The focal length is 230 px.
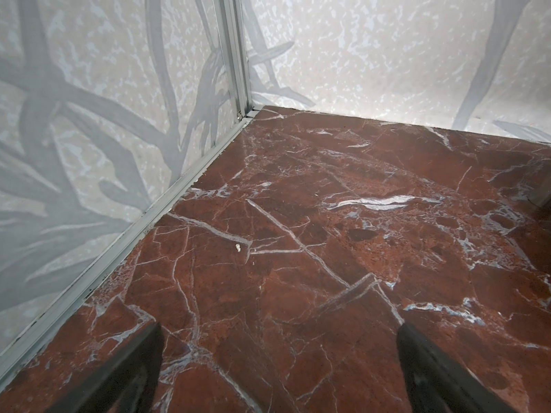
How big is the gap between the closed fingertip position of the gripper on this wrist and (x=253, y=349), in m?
0.09

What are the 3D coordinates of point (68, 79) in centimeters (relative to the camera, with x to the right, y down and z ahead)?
(-19.8, -11.4, 22.8)

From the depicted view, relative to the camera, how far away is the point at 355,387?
0.484 ft

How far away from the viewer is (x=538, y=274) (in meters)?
0.19

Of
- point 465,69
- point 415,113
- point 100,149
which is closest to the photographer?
point 100,149

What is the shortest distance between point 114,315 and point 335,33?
0.44 m

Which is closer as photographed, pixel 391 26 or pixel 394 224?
pixel 394 224

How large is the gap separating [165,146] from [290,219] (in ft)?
0.75

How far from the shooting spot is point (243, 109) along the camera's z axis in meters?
0.47

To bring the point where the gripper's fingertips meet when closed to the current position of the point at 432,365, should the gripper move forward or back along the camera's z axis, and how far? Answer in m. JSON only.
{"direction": "back", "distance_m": 0.023}

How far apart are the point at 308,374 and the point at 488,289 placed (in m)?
0.16

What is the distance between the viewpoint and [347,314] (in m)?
0.18

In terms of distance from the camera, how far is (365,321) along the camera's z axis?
0.17 m

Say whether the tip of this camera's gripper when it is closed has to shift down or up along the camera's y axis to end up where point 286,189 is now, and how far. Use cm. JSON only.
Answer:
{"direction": "up", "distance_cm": 6.9}

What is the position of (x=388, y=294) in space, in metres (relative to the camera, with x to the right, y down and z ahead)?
(0.092, 0.067, 0.186)

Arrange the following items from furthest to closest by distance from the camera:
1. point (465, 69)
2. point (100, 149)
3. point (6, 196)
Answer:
point (465, 69)
point (100, 149)
point (6, 196)

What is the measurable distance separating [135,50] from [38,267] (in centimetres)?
24.3

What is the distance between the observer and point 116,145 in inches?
11.18

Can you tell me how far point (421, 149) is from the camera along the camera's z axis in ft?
1.04

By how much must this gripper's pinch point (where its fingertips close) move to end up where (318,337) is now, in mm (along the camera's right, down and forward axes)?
(29, 39, 74)

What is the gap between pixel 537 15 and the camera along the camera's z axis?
271mm

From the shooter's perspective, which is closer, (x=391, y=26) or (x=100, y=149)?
(x=100, y=149)

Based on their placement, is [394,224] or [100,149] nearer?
[394,224]

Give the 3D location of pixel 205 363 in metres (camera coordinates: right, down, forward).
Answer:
(-0.048, 0.102, 0.163)

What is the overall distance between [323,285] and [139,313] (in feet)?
0.49

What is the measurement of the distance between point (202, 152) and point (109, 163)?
164 mm

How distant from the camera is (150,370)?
0.09 m
